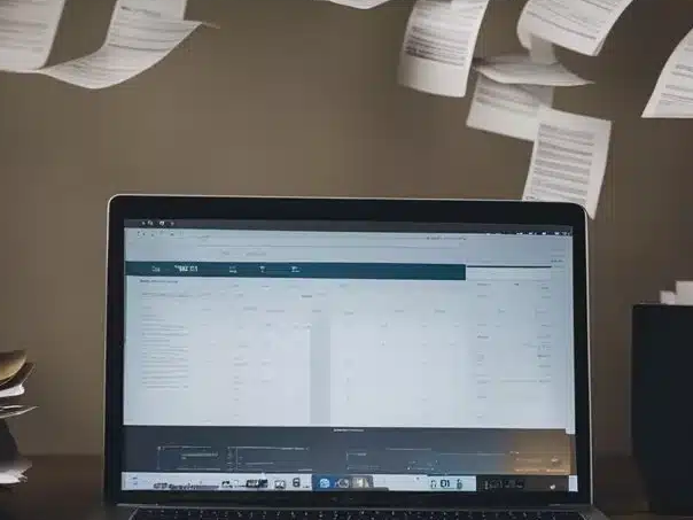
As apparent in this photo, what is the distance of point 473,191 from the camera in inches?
44.2

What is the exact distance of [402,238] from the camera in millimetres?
946

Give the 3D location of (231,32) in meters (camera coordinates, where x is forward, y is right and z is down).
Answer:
(1.12, -0.11, -0.21)

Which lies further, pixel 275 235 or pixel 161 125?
pixel 161 125

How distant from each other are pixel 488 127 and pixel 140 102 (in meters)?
0.32

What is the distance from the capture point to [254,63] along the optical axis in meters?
1.12

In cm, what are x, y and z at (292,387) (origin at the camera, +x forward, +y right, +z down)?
(93, -4, 10)

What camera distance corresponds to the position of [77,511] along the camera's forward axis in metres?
0.91

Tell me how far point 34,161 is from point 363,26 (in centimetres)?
33

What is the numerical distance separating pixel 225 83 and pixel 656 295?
45 centimetres

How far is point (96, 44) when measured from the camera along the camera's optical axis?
1112 millimetres

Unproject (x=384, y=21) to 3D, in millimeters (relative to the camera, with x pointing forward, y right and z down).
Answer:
(1119, 35, -220)

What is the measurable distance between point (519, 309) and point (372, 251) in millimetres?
122

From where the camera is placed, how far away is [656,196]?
112 centimetres

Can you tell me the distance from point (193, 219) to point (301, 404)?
6.5 inches

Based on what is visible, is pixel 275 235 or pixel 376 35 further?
pixel 376 35

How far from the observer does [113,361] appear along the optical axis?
92 cm

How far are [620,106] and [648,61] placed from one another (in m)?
0.05

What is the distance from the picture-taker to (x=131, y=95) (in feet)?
3.68

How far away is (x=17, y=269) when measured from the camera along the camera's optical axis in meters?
1.12

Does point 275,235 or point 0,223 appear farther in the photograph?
point 0,223
